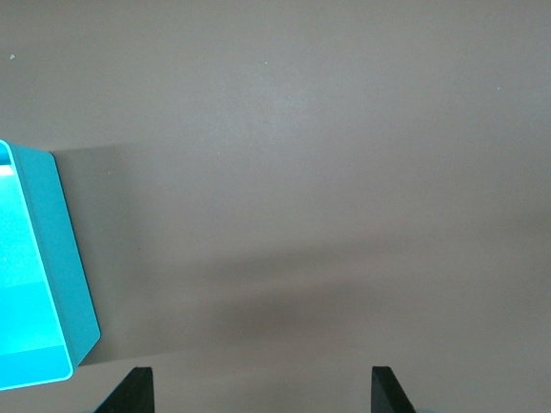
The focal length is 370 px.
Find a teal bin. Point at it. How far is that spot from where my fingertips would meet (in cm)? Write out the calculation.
Where the fingertips would meet: at (263, 372), depth ≈ 16.4 cm
Teal bin: at (39, 329), depth ≈ 58.8 cm
Forward = object depth - fingertip depth = 58.8 - 16.4 = 42.4 cm
Right of the fingertips ≈ -38.7 cm
Down from the fingertips ≈ 9.3 cm
Straight-line distance = √(forward² + right² + down²) = √(42.4² + (-38.7)² + 9.3²) = 58.2 cm
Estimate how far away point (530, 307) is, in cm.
59.9
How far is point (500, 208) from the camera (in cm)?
56.7
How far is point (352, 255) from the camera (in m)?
0.576
